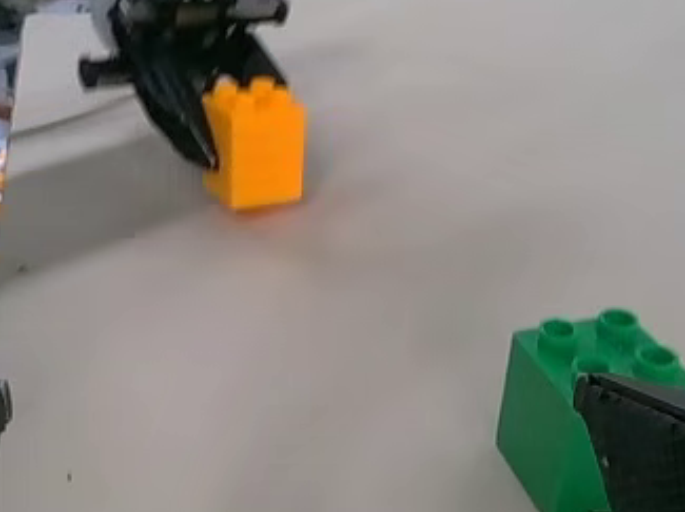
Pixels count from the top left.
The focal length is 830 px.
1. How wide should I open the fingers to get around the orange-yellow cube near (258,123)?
It's about 0.035 m across.
